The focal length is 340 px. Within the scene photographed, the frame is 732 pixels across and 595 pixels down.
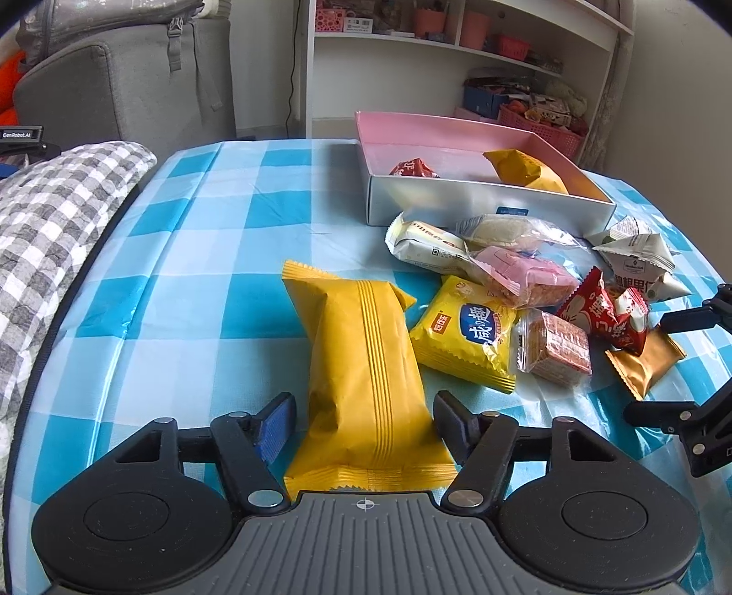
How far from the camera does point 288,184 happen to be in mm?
304

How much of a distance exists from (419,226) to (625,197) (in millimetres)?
436

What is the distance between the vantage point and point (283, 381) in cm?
17.0

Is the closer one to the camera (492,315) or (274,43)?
(492,315)

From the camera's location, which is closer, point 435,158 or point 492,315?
point 492,315

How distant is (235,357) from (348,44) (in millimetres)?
1221

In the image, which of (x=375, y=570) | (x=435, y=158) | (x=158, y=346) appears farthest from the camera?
(x=435, y=158)

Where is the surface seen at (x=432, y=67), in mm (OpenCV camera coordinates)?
(248, -950, 1036)

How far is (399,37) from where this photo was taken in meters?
0.793

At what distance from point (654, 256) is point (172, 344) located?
33.5 cm

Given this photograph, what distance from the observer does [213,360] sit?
17.3cm

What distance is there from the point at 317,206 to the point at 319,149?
137 mm

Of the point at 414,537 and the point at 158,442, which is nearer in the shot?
the point at 414,537

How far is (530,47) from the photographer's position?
0.881 m

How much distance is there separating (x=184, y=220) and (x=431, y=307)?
217mm

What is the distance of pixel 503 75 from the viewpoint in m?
1.021

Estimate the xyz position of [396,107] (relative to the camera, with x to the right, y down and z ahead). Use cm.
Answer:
(11.3, -81.9, 115.4)

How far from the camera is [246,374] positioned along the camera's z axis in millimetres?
170

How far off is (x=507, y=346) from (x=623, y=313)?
9.6 centimetres

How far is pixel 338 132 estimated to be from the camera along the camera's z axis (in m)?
1.174

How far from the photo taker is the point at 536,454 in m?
0.085

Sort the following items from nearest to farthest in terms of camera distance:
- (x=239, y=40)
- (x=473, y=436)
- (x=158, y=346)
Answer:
(x=473, y=436) < (x=158, y=346) < (x=239, y=40)

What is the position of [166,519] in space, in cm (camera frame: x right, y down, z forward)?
(-3.8, 3.8, 4.8)
